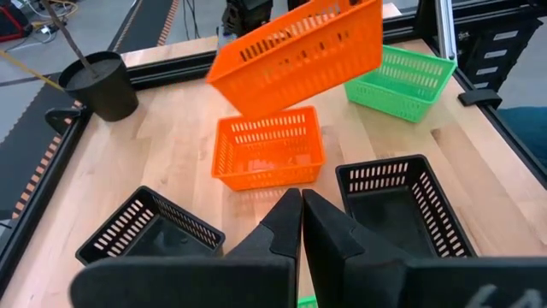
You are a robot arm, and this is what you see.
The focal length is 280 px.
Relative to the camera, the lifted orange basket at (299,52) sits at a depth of 0.212 m.
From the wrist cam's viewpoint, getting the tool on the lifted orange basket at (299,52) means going up.
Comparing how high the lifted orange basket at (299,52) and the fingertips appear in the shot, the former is higher.
